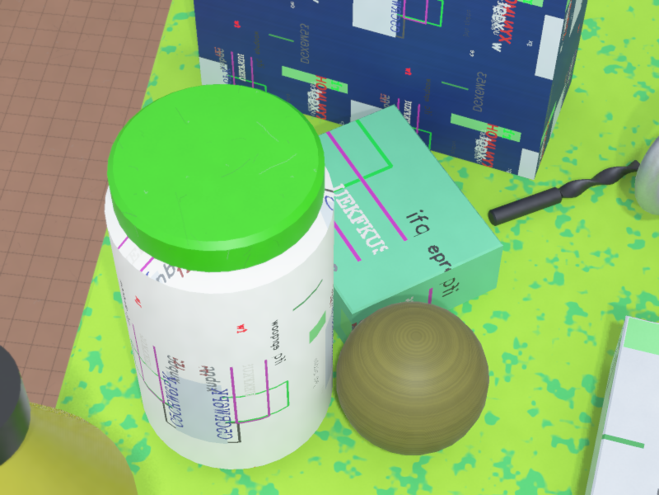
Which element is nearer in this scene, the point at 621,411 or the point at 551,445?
the point at 621,411

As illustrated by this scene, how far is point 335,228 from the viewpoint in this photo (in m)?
0.563

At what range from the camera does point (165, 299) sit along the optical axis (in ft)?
1.457

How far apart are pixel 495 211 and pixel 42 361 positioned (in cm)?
96.3

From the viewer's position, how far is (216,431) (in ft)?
1.653

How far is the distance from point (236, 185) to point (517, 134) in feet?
0.650

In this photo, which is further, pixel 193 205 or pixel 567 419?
pixel 567 419

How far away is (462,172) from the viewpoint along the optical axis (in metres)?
0.620

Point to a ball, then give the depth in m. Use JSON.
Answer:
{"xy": [412, 378], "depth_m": 0.496}

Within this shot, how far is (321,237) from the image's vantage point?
44.7 cm

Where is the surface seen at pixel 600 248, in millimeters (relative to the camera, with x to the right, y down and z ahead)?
(114, 1, 595)

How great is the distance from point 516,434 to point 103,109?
1220 millimetres

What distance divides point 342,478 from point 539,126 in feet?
0.560

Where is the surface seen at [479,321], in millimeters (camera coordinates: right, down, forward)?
(61, 30, 573)

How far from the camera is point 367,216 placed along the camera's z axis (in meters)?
0.566

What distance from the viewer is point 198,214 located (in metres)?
0.428

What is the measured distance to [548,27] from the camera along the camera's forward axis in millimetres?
546
